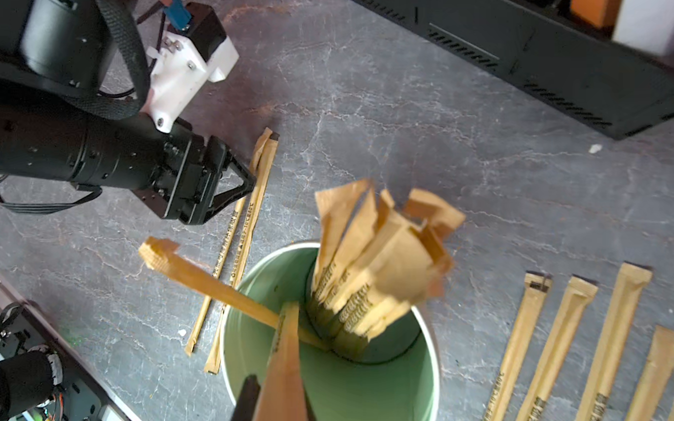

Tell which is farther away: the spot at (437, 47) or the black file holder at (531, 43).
the spot at (437, 47)
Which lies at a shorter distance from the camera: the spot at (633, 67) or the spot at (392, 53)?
the spot at (633, 67)
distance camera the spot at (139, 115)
approximately 0.22 metres
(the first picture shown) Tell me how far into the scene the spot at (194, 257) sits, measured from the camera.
approximately 0.35 metres
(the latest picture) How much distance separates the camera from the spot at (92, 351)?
approximately 0.38 metres
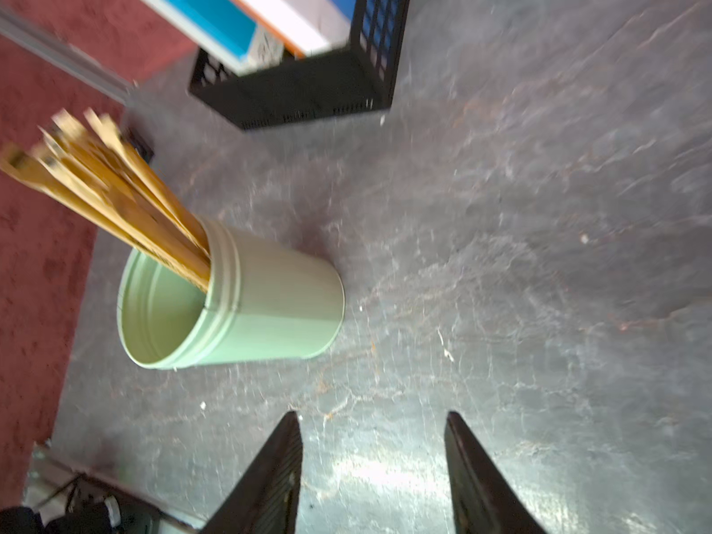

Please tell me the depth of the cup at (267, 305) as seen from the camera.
approximately 0.23 metres
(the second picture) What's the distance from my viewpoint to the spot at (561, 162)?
approximately 0.24 metres
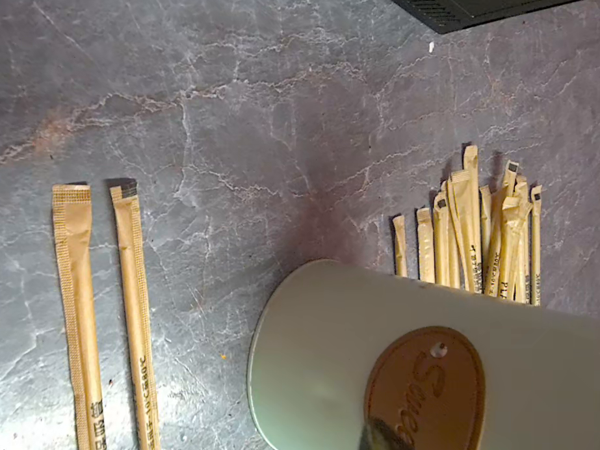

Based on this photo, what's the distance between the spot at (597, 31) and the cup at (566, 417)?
approximately 0.53 metres
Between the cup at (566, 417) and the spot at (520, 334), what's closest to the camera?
the cup at (566, 417)
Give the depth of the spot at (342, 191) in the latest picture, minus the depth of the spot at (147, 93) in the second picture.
-0.40 metres
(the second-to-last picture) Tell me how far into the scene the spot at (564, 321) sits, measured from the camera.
approximately 0.22 metres
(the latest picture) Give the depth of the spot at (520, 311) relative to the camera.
approximately 0.20 metres
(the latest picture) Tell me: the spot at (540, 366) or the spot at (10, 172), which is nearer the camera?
the spot at (10, 172)
